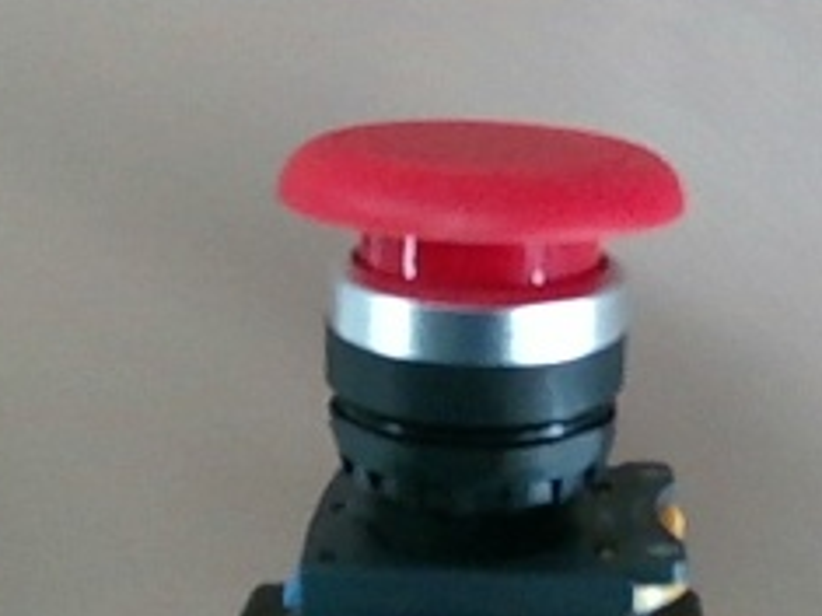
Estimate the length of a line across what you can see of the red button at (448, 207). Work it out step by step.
True size: about 3.9 cm
Edge pixels: (283, 201), (671, 217)
Size in pixels = sqrt((671 - 283)^2 + (217 - 201)^2) = 388 px
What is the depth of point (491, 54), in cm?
42.9
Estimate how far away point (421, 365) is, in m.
0.123
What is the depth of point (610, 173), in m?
0.130
